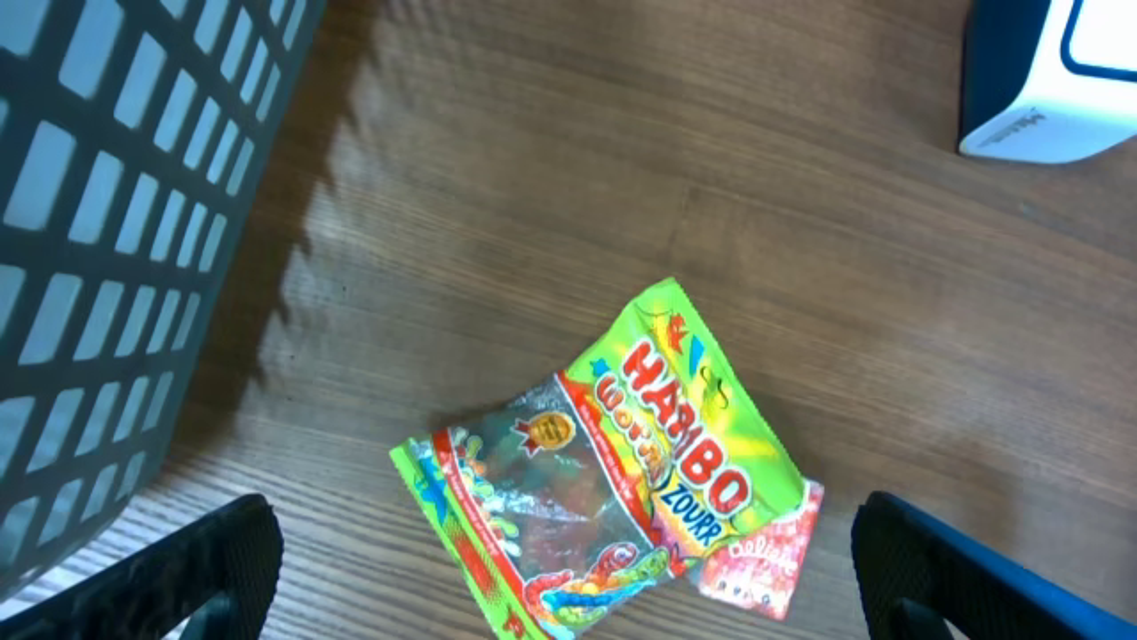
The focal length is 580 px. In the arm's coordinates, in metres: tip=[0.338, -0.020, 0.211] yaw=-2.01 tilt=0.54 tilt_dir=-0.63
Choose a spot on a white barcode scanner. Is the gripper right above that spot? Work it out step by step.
White barcode scanner: pixel (1049, 112)
Going straight down, the gripper lands at: (520, 415)
Gap right in the picture ~ 0.278 m
Gap up in the picture ~ 0.165 m
Picture right, in the arm's axes = (cos(yaw), sin(yaw)) = (cos(-2.01), sin(-2.01)) = (-0.425, -0.905)
Picture up, in the arm's axes = (-sin(yaw), cos(yaw)) = (0.905, -0.425)
Move = gap right * picture right + gap up * picture up = 0.278 * (-0.425, -0.905) + 0.165 * (0.905, -0.425) = (0.031, -0.322) m
Target = tip + move = (0.338, -0.020) + (0.031, -0.322) = (0.369, -0.342) m
Distance to move = sqrt(0.031**2 + (-0.322)**2) = 0.323 m
Lined up (within 0.02 m)? 0.323 >= 0.02, so no
